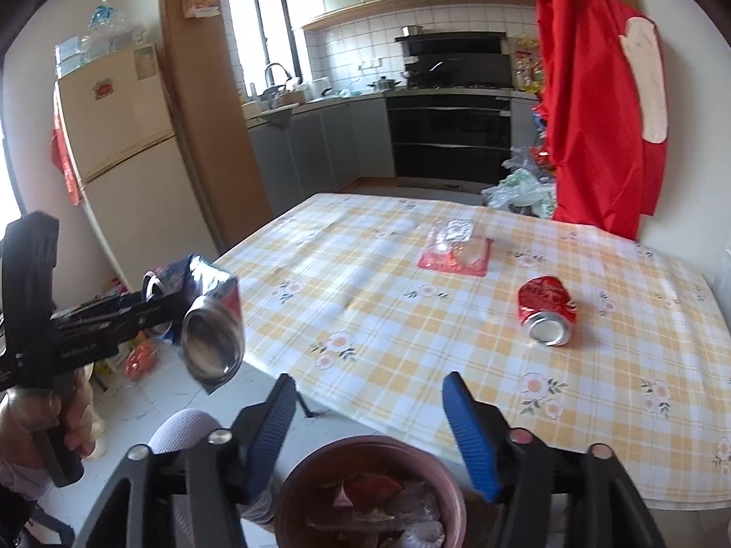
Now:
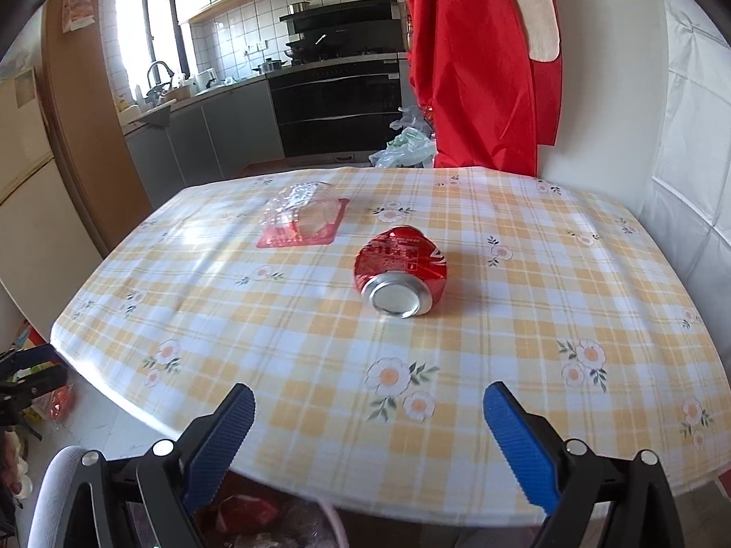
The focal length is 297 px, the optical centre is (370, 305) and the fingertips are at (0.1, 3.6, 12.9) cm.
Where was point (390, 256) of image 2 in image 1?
[541, 297]
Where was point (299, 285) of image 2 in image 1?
[464, 306]
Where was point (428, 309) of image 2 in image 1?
[565, 342]
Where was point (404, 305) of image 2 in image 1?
[551, 337]
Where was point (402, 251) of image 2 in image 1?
[549, 295]
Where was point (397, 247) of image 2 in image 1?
[546, 292]
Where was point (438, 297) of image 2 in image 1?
[572, 334]
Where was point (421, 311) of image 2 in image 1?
[561, 342]
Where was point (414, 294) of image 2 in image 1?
[561, 330]
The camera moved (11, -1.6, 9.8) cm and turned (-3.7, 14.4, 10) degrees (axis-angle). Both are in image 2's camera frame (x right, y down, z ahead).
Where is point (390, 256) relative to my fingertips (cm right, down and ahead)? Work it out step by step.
Match in image 1: (541, 297)
Lens distortion: too large to triangulate
Depth ≈ 31.1 cm
Right of the camera = (x - centre x) · depth / focal length = (390 - 370) · 31.1 / 297 = 2.1 cm
Down from the camera = (y - centre y) · depth / focal length = (256 - 305) · 31.1 / 297 = -5.1 cm
Offset = (right, down, depth) - fingertips = (2.1, -5.1, 31.1) - (0.1, 3.6, 12.9) = (2.0, -8.7, 18.2) cm
Between the fingers? no
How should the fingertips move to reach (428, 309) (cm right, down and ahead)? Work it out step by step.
Match in image 1: (565, 342)
Lens distortion: too large to triangulate
Depth ≈ 28.4 cm
Right of the camera = (x - centre x) · depth / focal length = (428 - 370) · 28.4 / 297 = 5.5 cm
Down from the camera = (y - centre y) · depth / focal length = (309 - 305) · 28.4 / 297 = 0.4 cm
Offset = (right, down, depth) - fingertips = (5.5, 0.4, 28.4) - (0.1, 3.6, 12.9) = (5.4, -3.2, 15.5) cm
Between the fingers? no
